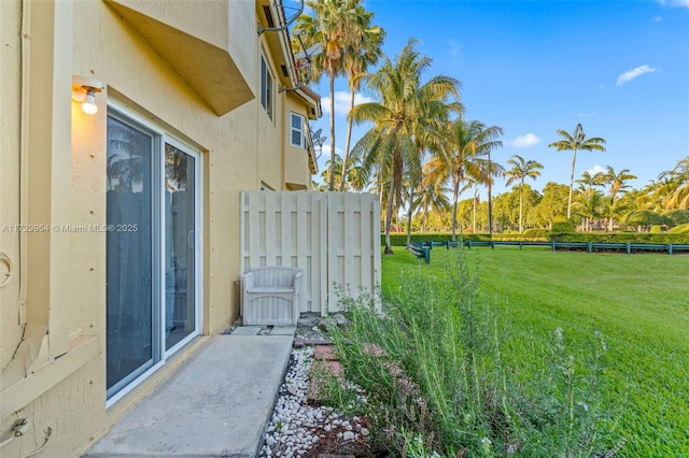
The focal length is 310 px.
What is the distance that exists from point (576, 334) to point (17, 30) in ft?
19.9

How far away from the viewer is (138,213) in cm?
267

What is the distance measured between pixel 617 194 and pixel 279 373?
225 feet

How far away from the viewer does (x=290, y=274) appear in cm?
512

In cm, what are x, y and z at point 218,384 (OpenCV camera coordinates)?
(-114, 140, 278)

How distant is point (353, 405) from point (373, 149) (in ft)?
53.4

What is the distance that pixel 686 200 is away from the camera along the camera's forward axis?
106 ft

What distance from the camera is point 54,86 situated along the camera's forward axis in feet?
5.25

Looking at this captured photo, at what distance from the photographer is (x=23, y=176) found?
1542mm

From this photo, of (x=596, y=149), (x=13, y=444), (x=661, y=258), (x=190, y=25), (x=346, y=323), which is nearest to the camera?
(x=13, y=444)

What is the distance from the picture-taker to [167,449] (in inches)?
75.7

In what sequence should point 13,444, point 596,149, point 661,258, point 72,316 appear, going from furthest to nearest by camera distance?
point 596,149, point 661,258, point 72,316, point 13,444

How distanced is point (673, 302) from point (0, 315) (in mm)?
10271

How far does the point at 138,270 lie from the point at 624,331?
631 centimetres

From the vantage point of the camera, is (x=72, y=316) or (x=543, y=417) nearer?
(x=543, y=417)

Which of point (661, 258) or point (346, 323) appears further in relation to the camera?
point (661, 258)

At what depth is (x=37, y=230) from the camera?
5.18 feet

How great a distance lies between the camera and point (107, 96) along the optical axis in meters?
2.24

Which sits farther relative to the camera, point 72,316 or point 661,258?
point 661,258

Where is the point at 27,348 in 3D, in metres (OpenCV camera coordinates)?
(-1.56, 0.59, 1.52)

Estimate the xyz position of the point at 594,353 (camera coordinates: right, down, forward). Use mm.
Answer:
(1047, 520, 1293)

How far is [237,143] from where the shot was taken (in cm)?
515

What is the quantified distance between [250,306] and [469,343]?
3460 millimetres
